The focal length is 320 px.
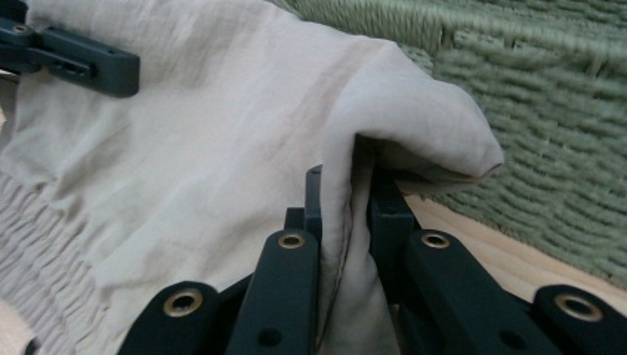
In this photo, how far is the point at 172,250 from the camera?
0.127m

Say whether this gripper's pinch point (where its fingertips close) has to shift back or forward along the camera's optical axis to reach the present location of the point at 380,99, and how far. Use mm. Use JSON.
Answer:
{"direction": "back", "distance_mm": 33}

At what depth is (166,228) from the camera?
0.138m

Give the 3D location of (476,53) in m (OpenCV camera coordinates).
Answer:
(0.069, -0.052, 0.134)

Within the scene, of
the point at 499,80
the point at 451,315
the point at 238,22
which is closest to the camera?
the point at 451,315

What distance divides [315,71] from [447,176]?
0.067m

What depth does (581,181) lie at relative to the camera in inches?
5.55

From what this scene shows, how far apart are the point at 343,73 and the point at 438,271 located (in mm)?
90

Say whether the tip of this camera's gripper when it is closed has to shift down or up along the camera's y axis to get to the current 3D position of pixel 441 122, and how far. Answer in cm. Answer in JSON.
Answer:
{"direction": "up", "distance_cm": 2.1}

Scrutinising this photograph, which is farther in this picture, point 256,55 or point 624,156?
point 256,55

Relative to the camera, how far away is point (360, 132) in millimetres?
78

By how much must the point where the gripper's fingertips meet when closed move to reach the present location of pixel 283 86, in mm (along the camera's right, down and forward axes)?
(-22, -46, 29)

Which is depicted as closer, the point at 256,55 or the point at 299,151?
the point at 299,151

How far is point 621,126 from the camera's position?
4.67 inches

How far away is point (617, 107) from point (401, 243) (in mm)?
105

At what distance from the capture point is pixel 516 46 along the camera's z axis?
0.123 metres

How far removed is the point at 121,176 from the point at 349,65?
134 millimetres

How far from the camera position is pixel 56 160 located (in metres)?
0.173

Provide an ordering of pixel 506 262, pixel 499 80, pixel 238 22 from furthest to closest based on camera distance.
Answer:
pixel 506 262 → pixel 238 22 → pixel 499 80

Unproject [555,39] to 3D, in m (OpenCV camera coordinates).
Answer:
(0.088, -0.050, 0.115)

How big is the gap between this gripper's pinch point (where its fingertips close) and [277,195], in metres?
0.023

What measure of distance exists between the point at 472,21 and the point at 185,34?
5.22 inches

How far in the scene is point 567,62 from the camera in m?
0.117

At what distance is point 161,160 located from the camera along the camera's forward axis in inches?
6.62

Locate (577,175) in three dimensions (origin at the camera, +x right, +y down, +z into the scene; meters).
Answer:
(0.117, -0.001, 0.141)

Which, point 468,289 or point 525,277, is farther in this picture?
point 525,277

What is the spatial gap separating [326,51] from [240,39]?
0.055 meters
